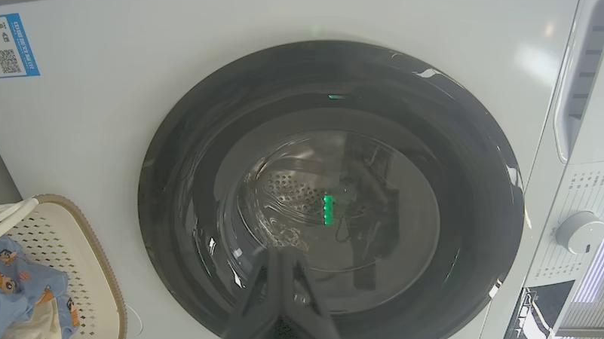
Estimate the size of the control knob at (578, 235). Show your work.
True size ≈ 5.3 cm
Edges: (567, 250), (595, 214)
Size in pixels = sqrt((595 - 567)^2 + (250 - 214)^2) = 46 px
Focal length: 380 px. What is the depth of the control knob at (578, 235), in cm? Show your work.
Depth = focal length * true size / size in pixels = 380 * 5.3 / 46 = 43.8 cm
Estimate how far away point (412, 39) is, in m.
0.346
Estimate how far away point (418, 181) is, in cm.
43.3
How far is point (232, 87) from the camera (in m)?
0.360
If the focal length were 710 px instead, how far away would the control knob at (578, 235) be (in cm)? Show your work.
Depth = focal length * true size / size in pixels = 710 * 5.3 / 46 = 81.8 cm
